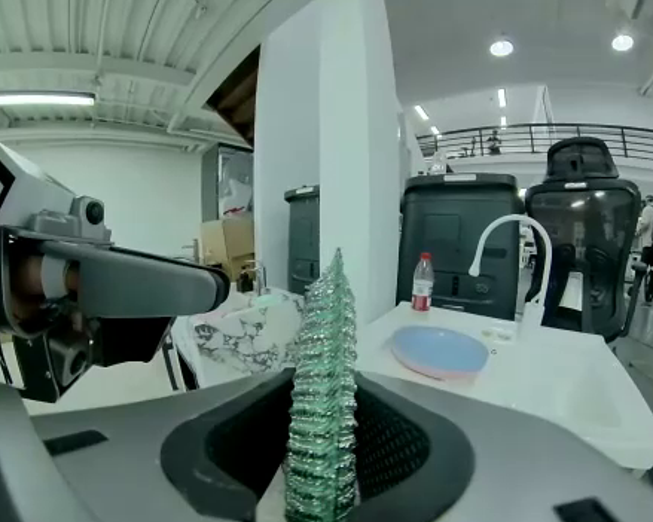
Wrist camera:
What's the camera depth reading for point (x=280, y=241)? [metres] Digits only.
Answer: 1.56
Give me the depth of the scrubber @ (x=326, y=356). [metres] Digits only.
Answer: 0.07
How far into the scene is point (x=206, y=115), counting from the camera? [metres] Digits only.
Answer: 2.47
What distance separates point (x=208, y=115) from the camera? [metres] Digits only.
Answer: 2.49
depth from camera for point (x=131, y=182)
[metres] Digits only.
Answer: 2.68
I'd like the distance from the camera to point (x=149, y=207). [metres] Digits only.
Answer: 2.93
